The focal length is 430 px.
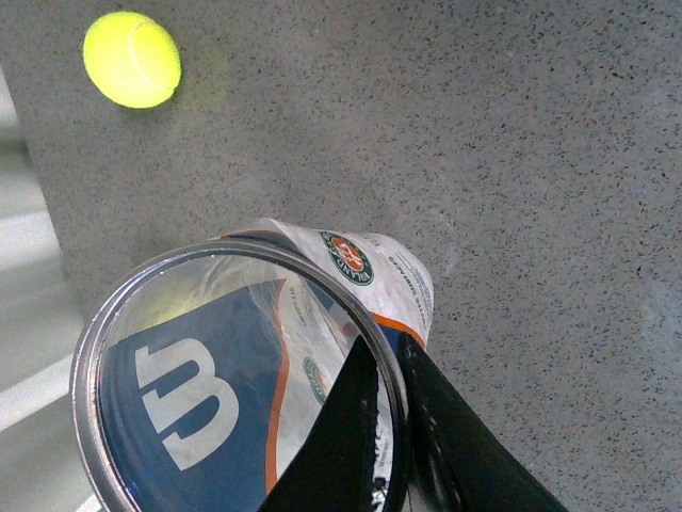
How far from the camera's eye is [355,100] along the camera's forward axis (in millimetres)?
303

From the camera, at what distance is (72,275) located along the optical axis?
47.7 cm

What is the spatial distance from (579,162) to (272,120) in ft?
0.717

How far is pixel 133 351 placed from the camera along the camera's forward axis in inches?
4.50

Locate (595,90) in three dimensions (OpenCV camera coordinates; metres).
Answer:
(0.150, -0.101, 0.248)

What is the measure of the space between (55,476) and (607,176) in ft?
1.924

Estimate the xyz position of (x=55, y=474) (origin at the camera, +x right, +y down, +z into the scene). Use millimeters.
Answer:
(-310, 230, 459)

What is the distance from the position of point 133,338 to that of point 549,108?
26.1cm

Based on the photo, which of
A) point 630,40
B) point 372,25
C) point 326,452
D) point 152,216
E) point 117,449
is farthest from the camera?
point 152,216

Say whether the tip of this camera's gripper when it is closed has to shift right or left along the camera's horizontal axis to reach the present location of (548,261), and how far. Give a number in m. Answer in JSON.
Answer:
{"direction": "right", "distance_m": 0.129}

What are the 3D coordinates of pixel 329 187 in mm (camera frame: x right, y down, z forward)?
(-8, -58, 328)

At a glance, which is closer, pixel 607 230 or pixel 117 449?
pixel 117 449

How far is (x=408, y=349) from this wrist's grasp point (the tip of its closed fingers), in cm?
1.3

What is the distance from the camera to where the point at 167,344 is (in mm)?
121

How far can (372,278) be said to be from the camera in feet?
0.413

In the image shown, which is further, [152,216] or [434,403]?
[152,216]

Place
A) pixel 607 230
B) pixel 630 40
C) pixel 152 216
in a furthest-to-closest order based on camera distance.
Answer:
pixel 152 216 > pixel 607 230 > pixel 630 40

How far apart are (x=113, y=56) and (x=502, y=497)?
1.144 feet

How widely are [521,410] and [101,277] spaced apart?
0.429m

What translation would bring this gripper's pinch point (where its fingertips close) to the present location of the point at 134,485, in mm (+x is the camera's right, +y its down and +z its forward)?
(-60, 34, 3)

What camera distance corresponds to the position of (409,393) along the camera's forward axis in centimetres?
7.8

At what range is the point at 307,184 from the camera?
0.334 m

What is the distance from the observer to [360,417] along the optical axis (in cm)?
7.1

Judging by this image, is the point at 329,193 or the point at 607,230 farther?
the point at 329,193

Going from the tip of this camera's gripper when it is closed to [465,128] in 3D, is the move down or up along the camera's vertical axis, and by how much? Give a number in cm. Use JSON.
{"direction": "up", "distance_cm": 11.0}

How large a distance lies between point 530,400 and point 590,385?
4.2cm

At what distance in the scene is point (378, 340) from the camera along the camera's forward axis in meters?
0.085
